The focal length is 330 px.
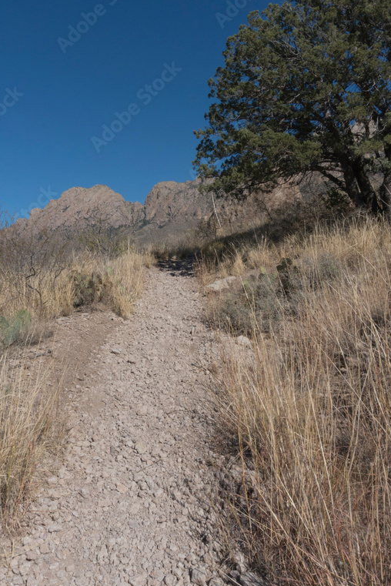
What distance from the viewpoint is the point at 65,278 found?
551 cm

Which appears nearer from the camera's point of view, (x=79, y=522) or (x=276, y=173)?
(x=79, y=522)

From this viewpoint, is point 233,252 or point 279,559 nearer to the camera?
point 279,559

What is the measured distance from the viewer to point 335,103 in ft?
25.2

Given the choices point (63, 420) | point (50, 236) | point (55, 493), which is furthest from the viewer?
point (50, 236)

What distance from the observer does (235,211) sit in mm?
15905

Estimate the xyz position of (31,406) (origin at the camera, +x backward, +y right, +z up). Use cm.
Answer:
(-222, -110, -75)

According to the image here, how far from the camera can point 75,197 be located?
38778 mm

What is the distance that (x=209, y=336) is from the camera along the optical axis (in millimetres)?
4366

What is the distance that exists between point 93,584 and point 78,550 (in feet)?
0.69

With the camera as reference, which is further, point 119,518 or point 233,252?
point 233,252

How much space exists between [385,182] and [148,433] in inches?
305

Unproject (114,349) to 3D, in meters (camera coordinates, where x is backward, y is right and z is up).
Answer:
(-4.12, -1.01, -0.69)

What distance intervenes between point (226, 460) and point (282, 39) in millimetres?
9263

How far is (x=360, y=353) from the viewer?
2.39m

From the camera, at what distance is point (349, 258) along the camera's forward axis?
4981 mm

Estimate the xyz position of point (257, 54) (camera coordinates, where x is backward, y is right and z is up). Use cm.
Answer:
(-733, 142, 553)

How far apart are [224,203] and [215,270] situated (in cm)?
1038

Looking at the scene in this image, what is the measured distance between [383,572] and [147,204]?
54.3 metres

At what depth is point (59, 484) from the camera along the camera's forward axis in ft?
7.21

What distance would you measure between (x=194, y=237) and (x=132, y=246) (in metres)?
5.74

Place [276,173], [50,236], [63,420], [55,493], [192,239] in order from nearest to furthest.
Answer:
[55,493], [63,420], [50,236], [276,173], [192,239]

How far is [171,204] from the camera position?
46.0m
